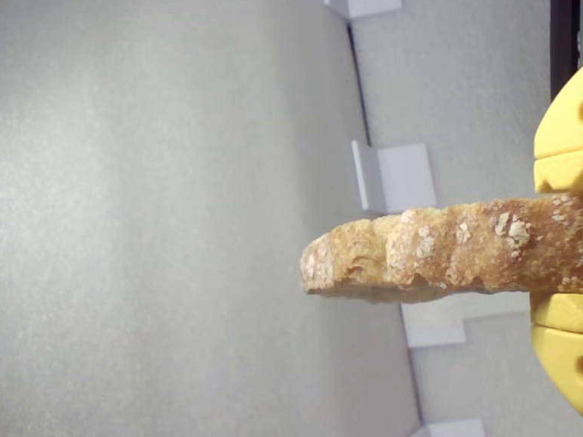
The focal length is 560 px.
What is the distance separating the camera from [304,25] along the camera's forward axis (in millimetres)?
677

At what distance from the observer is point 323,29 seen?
0.70 meters

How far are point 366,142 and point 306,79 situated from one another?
0.11m

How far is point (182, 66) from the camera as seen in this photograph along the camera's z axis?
60.0 cm

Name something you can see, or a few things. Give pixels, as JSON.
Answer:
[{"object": "bread", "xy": [481, 248]}]

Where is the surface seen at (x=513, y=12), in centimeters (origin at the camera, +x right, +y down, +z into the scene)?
(26.4, -24.6, 73.3)

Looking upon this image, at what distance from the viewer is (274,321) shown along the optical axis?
0.58 meters

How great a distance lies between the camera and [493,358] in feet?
2.12

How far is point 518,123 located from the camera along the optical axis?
0.71 metres

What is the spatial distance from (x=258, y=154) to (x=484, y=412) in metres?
0.37

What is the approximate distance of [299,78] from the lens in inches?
26.04

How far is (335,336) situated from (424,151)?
0.26 metres

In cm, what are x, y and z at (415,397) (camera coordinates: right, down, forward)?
(13.3, 19.4, 62.5)

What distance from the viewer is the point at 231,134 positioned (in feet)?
1.97

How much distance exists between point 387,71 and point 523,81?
15.8 centimetres
